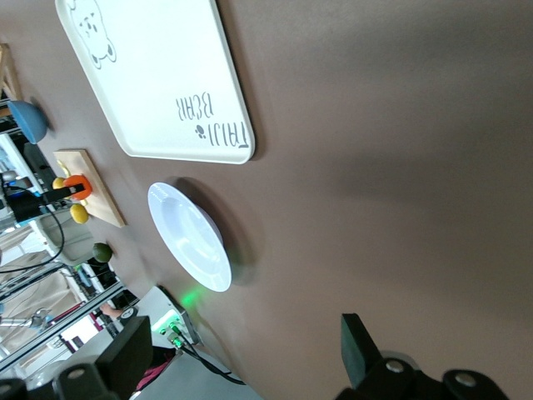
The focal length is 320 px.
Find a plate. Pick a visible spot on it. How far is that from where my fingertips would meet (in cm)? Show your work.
Where the fingertips would meet: at (247, 318), depth ≈ 16.4 cm
Plate: at (189, 237), depth ≈ 61.3 cm
Forward = object depth - fingertip depth = 61.3 - 16.4 = 44.9 cm
Right of the fingertips ≈ -14.0 cm
Down from the fingertips ≈ 0.8 cm
Distance = √(forward² + right² + down²) = √(44.9² + (-14.0)² + 0.8²) = 47.0 cm
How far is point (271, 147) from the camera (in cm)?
34.9
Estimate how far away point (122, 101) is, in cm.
53.4
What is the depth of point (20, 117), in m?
0.946
